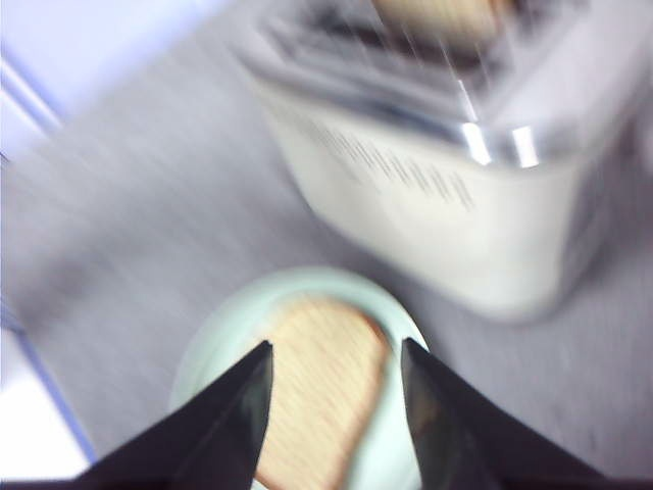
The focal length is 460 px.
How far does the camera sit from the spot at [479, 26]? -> 25.2 centimeters
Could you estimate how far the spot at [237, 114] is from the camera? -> 57.2 centimeters
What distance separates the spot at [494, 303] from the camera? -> 33.2 centimeters
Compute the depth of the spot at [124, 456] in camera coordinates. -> 7.2 centimeters
